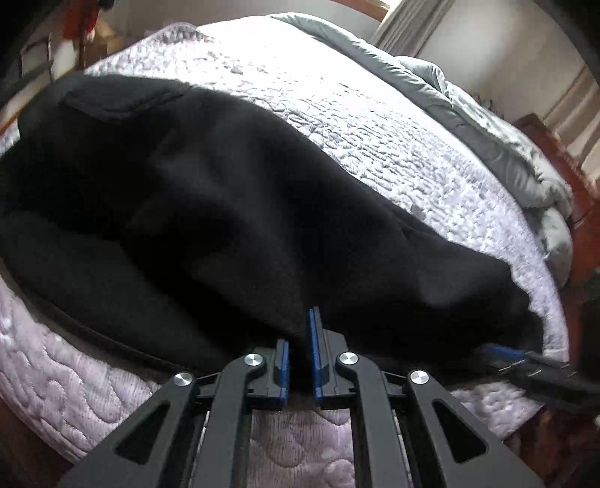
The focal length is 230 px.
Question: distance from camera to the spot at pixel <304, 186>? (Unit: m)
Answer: 0.127 m

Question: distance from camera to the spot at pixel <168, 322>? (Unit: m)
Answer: 0.108 m

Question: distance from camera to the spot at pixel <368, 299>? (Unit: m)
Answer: 0.129 m

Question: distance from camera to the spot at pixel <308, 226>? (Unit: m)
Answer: 0.129 m

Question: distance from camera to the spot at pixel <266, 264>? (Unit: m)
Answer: 0.113 m

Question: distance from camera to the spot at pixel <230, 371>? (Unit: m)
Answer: 0.068 m

